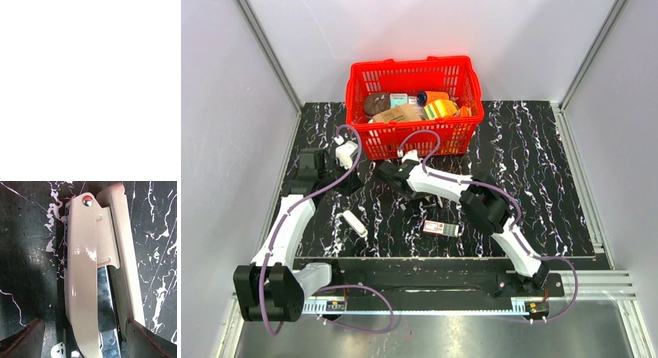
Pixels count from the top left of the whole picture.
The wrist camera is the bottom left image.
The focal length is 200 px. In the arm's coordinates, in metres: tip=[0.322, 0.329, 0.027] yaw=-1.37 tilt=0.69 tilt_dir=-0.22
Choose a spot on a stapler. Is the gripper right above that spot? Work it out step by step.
Stapler: at (83, 277)
Spot straight below the gripper: (85, 325)
Offset right in the picture: about -0.006 m
Offset up in the picture: about 0.039 m
Picture right, in the arm's axes = (cos(yaw), sin(yaw)) = (cos(-1.37), sin(-1.37)) = (0.199, -0.980)
Picture up, in the arm's axes = (-sin(yaw), cos(yaw)) = (0.980, 0.199)
Move = offset right * picture right + offset up * picture up = -0.006 * (0.199, -0.980) + 0.039 * (0.980, 0.199) = (0.037, 0.014) m
New position = tip + move = (0.322, 0.329) + (0.037, 0.014) = (0.359, 0.343) m
Distance to move = sqrt(0.037^2 + 0.014^2) = 0.040 m
Lined up (within 0.02 m)? 0.040 >= 0.02, so no
